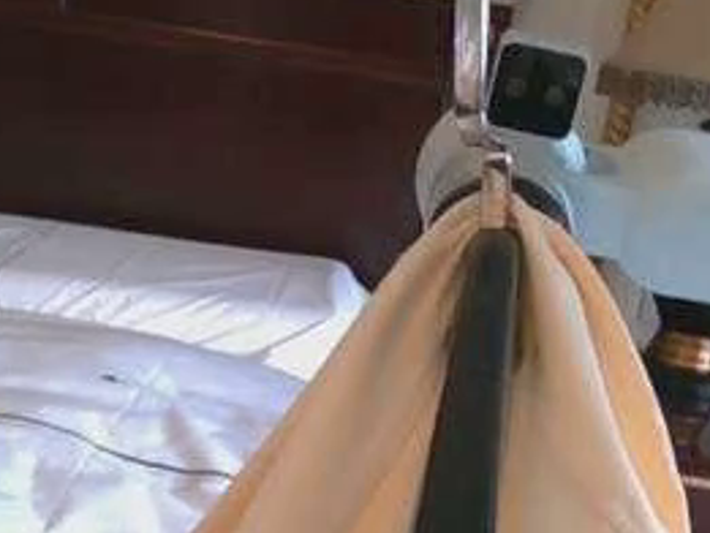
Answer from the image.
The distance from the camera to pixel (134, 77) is 177.2 centimeters.
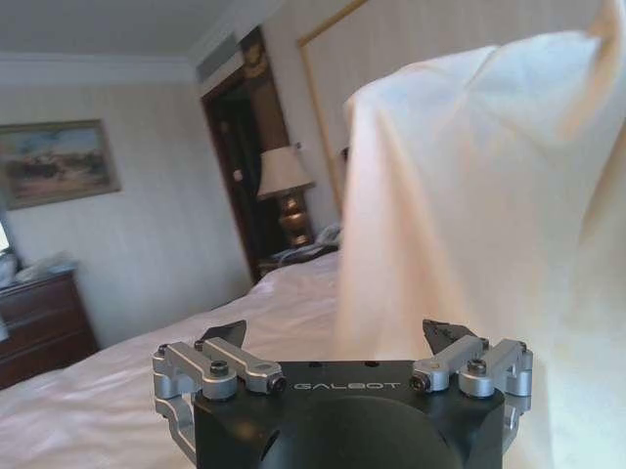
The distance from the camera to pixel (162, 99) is 357.6 centimeters.
